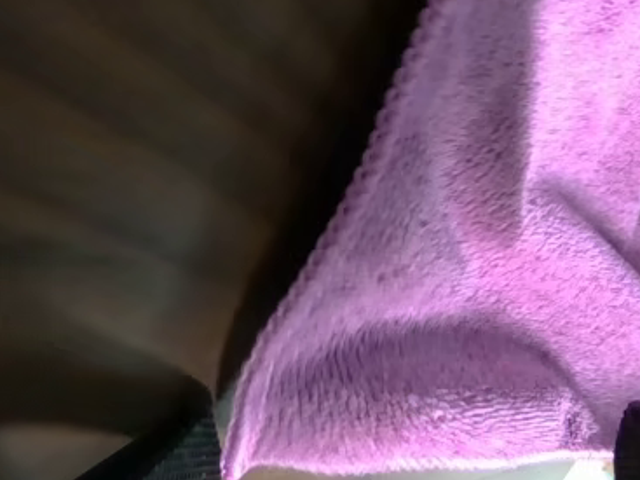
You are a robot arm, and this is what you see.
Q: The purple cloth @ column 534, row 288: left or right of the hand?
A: right
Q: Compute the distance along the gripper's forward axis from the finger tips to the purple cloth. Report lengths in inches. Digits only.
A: 2.2
